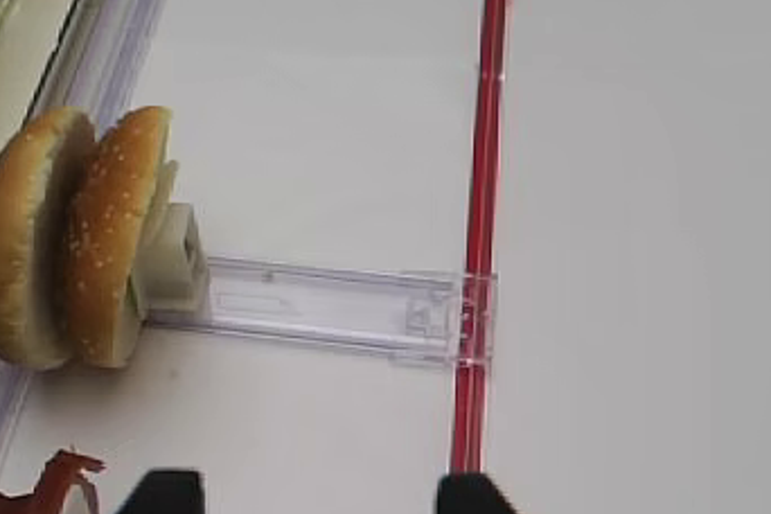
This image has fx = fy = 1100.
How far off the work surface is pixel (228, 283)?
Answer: approximately 0.0cm
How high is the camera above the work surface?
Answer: approximately 33.9cm
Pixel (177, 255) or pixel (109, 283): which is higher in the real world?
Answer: pixel (109, 283)
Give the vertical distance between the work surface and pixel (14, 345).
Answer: approximately 5.2cm
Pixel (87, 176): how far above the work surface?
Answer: approximately 6.7cm
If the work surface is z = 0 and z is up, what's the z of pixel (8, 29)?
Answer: approximately 0.0cm
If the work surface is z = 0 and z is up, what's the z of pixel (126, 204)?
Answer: approximately 7.9cm
